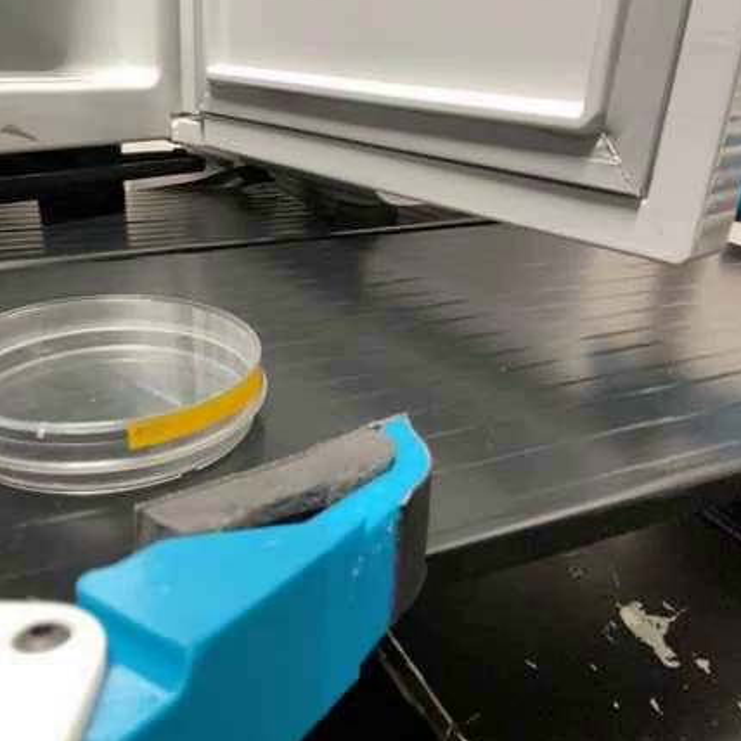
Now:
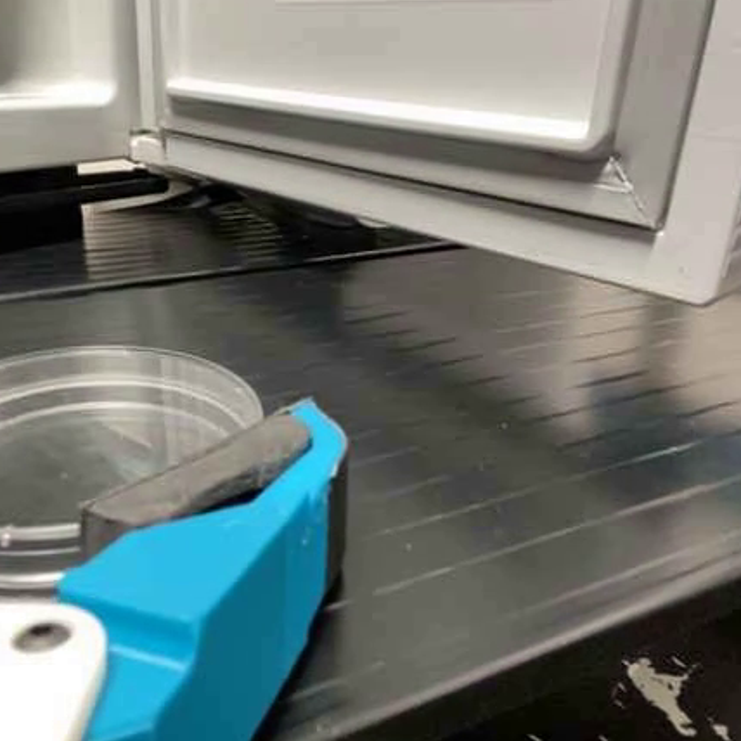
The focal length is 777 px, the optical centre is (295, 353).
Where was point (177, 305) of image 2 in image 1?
[208, 268]
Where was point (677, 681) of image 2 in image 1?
[666, 622]
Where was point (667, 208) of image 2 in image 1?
[650, 178]
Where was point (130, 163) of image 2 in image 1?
[170, 144]
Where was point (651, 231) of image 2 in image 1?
[636, 199]
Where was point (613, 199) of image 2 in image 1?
[604, 171]
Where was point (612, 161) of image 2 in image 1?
[603, 137]
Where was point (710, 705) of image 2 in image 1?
[695, 642]
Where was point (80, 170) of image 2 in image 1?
[123, 149]
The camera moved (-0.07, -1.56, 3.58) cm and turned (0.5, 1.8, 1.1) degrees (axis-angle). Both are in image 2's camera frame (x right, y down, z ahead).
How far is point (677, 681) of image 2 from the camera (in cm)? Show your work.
In image 1: (666, 622)
Lens distortion: small
Corrected for the turn = (666, 622) rotated by (-0.5, -1.8, -1.1) degrees = (643, 619)
Parallax in y = 619 - 681 = -62 px
Pixels from centre = 619 - 353 = 266 px
Depth = (focal length · move down - pixels from centre · move ahead) / parallax = (777 · (-1.56) - 266 · 3.58) / (-62) = (-1212.12 - 952.28) / (-62) = -2164.4 / (-62) = 34.9 cm
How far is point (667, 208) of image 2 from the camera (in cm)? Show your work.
In image 1: (650, 178)
Lens distortion: small
Corrected for the turn = (650, 178) rotated by (-0.5, -1.8, -1.1) degrees = (617, 181)
Parallax in x = 617 - 667 = -50 px
Pixels from centre = 617 - 295 = 322 px
Depth = (focal length · move right - pixels from centre · move ahead) / parallax = (777 · (-0.07) - 322 · 3.58) / (-50) = (-54.39 - 1152.76) / (-50) = -1207.15 / (-50) = 24.1 cm
